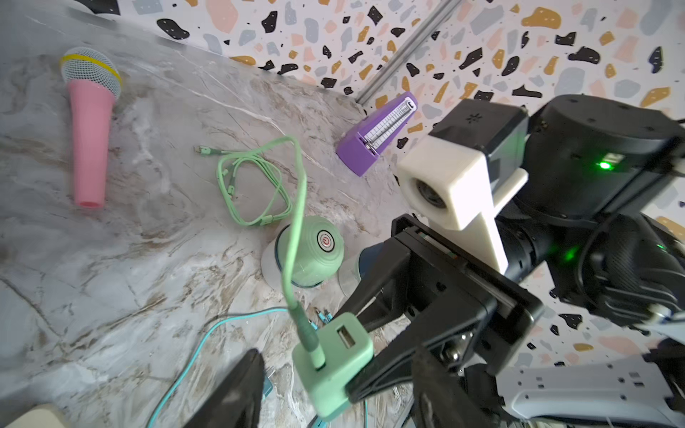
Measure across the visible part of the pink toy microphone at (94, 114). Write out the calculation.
Real size ≈ 16.2 cm
Endpoints: (88, 48), (104, 202)
Size in the image = √((104 - 88)² + (202 - 48)²) = 155 px
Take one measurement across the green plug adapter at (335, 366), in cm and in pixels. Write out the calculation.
Real size ≈ 3.8 cm
Endpoints: (305, 389), (371, 341)
Size in the image = √((371 - 305)² + (389 - 341)²) = 82 px
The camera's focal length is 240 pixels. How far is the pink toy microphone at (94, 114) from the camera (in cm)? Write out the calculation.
Depth = focal length × real size / size in the image = 240 × 16.2 / 155 = 25.1 cm
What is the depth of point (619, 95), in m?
0.50
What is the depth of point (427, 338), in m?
0.12
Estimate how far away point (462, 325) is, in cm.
12.0
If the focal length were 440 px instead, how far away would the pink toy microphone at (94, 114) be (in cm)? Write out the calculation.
Depth = focal length × real size / size in the image = 440 × 16.2 / 155 = 46.0 cm
